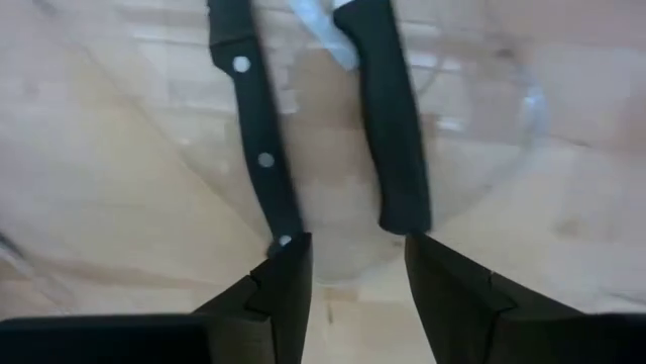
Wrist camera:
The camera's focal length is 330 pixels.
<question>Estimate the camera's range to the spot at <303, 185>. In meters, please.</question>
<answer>0.154</answer>
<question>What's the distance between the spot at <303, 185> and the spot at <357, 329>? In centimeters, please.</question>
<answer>8.8</answer>
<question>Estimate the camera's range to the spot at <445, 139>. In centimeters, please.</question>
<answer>14.7</answer>
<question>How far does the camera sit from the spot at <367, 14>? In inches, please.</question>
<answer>5.0</answer>
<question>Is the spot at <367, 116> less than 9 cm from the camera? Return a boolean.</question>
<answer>False</answer>
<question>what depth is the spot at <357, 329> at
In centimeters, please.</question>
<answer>18.0</answer>
